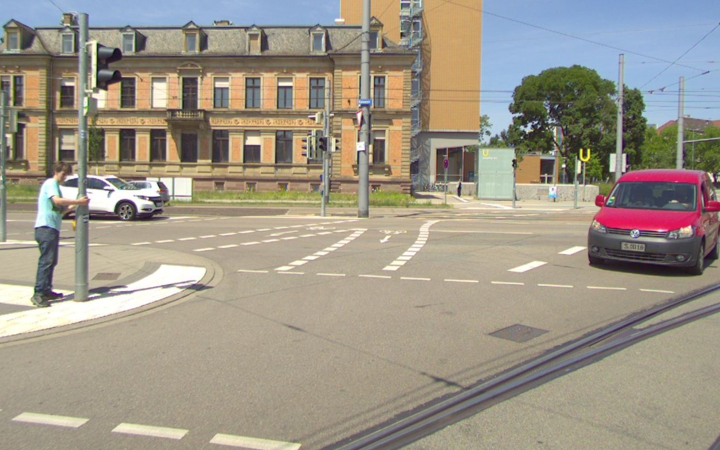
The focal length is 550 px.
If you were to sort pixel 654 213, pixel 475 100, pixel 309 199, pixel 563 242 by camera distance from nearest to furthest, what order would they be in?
pixel 654 213 → pixel 563 242 → pixel 309 199 → pixel 475 100

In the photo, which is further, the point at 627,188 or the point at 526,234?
the point at 526,234

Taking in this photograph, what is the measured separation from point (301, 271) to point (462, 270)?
9.06ft

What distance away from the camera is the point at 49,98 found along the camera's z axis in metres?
42.6

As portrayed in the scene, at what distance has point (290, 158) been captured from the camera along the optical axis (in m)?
49.9

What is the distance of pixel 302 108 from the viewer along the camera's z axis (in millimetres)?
43260

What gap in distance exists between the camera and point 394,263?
33.9 feet

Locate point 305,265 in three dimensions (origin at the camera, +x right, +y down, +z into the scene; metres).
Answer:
(-1.02, 0.71, 10.09)

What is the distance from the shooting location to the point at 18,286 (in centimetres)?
719

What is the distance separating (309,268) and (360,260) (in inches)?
50.8

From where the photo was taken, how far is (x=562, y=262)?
10.8 m

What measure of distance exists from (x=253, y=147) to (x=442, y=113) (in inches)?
1170

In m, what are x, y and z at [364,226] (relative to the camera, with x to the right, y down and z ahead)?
(0.10, 0.05, 17.06)

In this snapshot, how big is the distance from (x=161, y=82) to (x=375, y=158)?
1842 centimetres

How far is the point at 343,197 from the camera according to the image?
3839cm

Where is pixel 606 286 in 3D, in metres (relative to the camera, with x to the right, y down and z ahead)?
(3.55, 0.84, 8.57)

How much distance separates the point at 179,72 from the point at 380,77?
1616 centimetres

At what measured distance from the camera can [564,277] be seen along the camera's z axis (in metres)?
9.33

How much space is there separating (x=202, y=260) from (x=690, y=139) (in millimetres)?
59625

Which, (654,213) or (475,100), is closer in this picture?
(654,213)

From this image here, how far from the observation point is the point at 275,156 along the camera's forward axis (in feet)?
143

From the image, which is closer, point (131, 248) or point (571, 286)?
point (571, 286)

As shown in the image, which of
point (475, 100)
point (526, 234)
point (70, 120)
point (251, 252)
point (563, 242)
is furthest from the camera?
point (475, 100)
